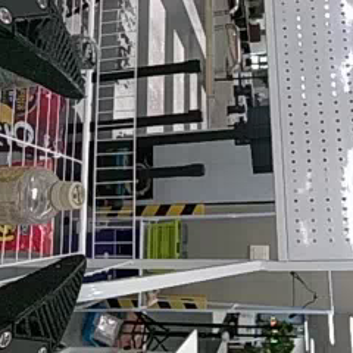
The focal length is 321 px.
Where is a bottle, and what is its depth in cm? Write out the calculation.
Position in the image: (15, 196)
Edges: (21, 167), (21, 224)
Span in pixels = 224 − 167 = 57 px
Actual span ≈ 6.0 cm
Distance = focal length × actual span / span in pixels = 321 × 6.0 / 57 = 33.8 cm
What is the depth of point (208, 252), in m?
2.141
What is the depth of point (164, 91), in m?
3.953
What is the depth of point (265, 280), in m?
2.034
